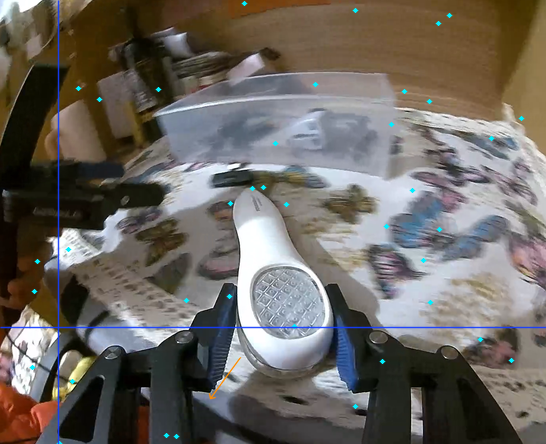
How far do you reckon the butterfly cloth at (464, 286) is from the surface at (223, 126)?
roughly 24.7 cm

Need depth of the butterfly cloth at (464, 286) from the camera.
roughly 10.9 cm

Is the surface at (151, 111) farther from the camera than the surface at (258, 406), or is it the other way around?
the surface at (151, 111)

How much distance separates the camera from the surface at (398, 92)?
roughly 35.5 cm

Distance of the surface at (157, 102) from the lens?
roughly 36.4 cm

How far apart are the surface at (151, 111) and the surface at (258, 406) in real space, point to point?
roughly 44.8 cm

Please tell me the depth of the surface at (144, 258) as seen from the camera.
roughly 17.3 cm

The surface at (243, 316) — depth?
roughly 9.4 cm

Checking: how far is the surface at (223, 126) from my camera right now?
roughly 23.5 cm

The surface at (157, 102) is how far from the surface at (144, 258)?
roughly 32.4 cm

